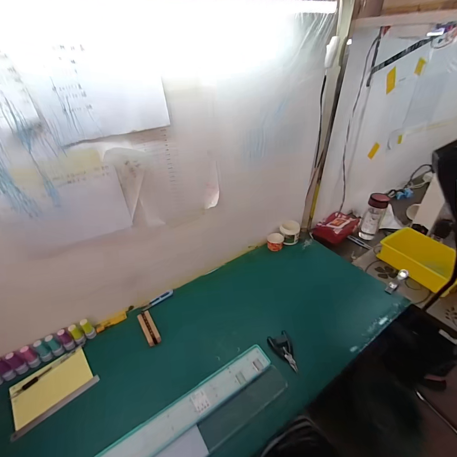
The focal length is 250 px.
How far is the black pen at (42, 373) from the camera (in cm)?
59.1
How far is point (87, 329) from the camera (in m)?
0.631
